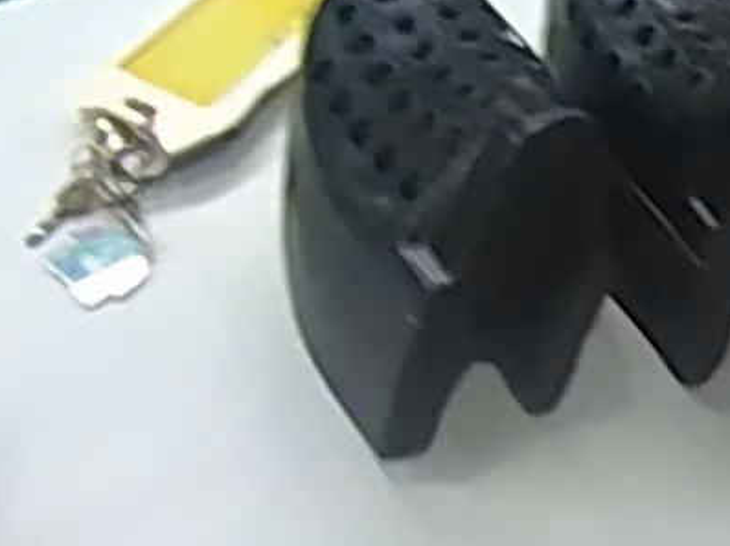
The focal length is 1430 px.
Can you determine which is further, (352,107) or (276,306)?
(276,306)

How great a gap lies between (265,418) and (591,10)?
0.582 ft

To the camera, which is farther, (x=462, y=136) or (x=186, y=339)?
(x=186, y=339)

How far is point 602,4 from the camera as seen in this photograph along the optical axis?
1.553 ft

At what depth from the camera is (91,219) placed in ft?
1.779

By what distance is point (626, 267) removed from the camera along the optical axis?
446 millimetres

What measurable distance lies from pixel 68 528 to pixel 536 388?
0.526ft

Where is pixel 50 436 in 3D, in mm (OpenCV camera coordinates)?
(-106, 55, 491)

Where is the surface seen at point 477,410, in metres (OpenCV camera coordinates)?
(0.039, 0.048, 0.495)

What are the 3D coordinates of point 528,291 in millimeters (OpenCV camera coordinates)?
(51, 6, 438)

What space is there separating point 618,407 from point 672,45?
13.2 centimetres

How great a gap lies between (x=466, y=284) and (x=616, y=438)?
10.7 cm

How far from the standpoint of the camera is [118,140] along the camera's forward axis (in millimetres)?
555

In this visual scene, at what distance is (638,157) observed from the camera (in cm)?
43.8

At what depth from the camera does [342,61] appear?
18.65 inches

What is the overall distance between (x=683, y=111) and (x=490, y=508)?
0.483ft

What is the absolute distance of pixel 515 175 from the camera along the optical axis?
1.336ft

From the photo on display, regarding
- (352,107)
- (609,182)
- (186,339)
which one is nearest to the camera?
(609,182)

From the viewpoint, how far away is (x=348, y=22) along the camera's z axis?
0.481 m

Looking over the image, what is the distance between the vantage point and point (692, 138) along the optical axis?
16.85 inches

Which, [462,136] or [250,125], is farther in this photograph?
[250,125]

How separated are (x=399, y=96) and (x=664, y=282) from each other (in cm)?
10.5

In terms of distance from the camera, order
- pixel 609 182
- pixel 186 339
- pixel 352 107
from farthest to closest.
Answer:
pixel 186 339 → pixel 352 107 → pixel 609 182
